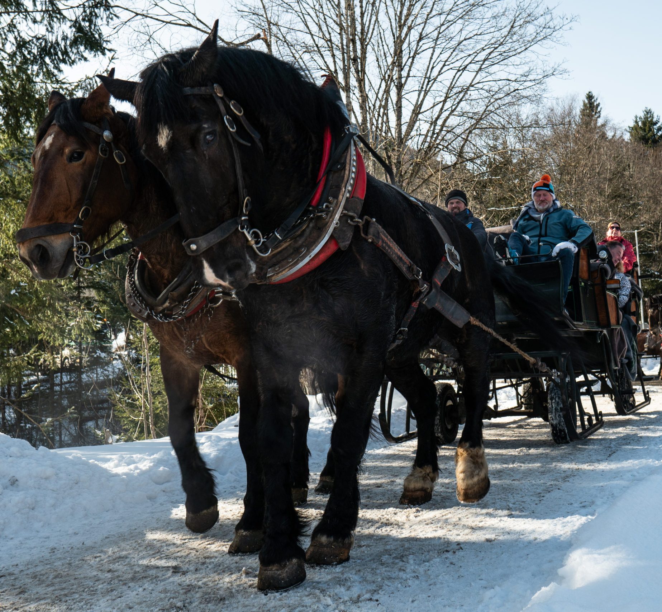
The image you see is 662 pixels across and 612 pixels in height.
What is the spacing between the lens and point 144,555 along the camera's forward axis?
10.5 ft

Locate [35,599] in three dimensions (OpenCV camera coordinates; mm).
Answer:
(-1259, 1251, 2701)

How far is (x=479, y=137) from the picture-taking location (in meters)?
13.7

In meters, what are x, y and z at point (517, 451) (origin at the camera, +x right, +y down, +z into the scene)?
(1.60, 1.24, 5.43)

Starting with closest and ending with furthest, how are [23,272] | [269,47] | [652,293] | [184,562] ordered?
[184,562] → [23,272] → [269,47] → [652,293]

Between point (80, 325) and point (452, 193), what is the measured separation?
8.39 meters

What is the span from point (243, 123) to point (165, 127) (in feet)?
1.03

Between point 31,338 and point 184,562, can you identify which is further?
point 31,338

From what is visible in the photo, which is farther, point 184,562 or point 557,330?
point 557,330

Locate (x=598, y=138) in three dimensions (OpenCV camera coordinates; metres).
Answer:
(12.32, -7.69, 29.19)

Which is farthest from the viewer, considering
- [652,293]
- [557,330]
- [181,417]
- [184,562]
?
[652,293]

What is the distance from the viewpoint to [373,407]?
115 inches

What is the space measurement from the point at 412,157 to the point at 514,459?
9186 millimetres

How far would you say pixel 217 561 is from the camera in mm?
3025

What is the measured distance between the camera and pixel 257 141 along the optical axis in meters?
2.60

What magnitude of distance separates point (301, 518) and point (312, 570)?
264mm

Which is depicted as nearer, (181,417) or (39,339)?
(181,417)

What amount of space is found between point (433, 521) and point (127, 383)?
47.4ft

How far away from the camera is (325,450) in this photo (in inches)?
238

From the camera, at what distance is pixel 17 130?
8.80m

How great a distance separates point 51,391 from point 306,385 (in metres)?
17.1

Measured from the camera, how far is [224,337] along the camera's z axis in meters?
3.44

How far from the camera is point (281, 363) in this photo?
286cm
